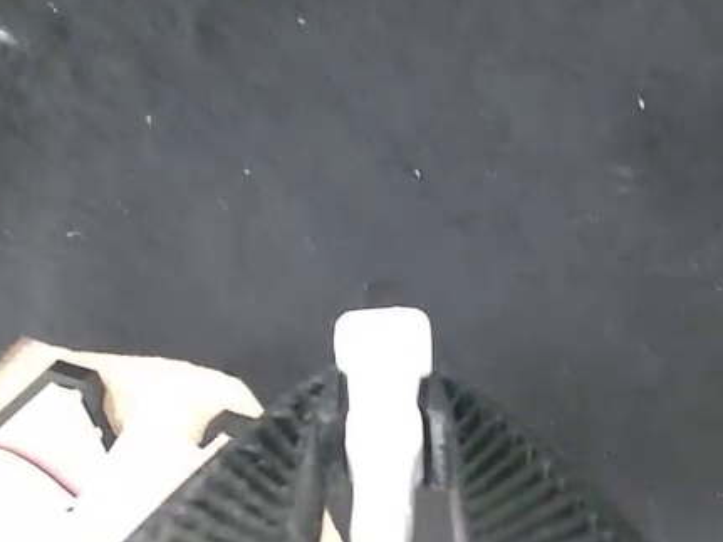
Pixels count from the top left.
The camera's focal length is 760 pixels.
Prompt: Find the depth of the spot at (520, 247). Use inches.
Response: 7.9 in

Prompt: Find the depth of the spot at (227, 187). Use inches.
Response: 8.0 in

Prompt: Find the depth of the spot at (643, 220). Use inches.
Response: 7.7 in

